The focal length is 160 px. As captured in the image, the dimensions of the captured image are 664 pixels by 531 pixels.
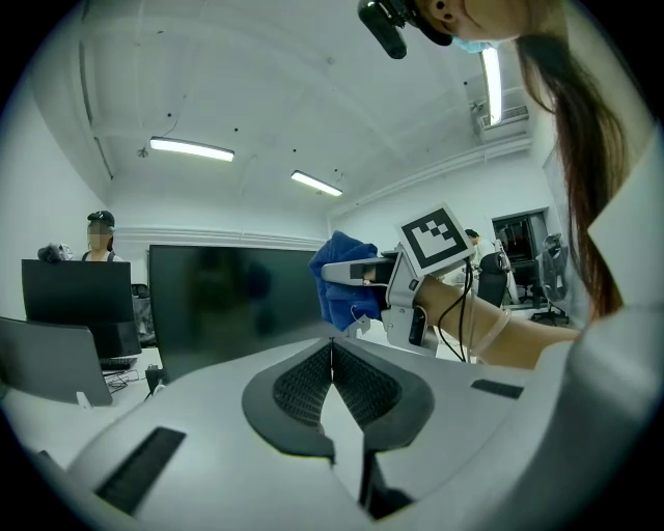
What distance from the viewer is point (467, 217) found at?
88.85 inches

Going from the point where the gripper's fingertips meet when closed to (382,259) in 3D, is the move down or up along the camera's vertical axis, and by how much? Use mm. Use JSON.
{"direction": "up", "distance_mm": 56}

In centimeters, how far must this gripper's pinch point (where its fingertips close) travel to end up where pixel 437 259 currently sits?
11.1

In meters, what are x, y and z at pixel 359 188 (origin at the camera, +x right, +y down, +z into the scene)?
(0.756, -1.904, 3.800)

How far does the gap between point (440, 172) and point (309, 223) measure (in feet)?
10.60

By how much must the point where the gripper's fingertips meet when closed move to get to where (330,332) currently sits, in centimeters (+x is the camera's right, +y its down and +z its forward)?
(-0.7, 20.7, 43.8)

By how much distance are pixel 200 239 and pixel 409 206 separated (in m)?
4.20

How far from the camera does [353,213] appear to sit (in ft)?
13.25

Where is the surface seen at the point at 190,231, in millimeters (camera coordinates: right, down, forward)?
(-2478, -533, 2218)

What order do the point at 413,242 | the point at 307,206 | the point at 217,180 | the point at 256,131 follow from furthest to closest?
the point at 307,206 → the point at 217,180 → the point at 256,131 → the point at 413,242

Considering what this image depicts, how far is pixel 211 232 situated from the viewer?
2.48 metres

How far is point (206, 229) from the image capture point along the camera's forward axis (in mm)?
2407

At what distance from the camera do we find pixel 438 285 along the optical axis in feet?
0.53

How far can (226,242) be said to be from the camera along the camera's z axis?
2.77 metres

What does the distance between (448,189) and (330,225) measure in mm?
3101

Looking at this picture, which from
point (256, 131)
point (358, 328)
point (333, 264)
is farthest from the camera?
point (256, 131)

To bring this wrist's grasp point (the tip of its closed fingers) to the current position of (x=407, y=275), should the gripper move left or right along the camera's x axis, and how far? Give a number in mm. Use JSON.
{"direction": "right", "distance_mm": 70}

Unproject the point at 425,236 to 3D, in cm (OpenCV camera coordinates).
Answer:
(9.6, -2.5, 14.3)

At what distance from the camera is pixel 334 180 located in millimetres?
3561

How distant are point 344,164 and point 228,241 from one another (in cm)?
287.6

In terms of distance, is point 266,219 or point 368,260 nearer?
point 368,260

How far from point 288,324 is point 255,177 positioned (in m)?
3.49

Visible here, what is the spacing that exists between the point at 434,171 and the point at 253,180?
3.68 metres

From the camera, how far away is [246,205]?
3119 millimetres

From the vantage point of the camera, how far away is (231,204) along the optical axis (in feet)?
9.58

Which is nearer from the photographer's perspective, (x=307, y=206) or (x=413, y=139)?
(x=413, y=139)
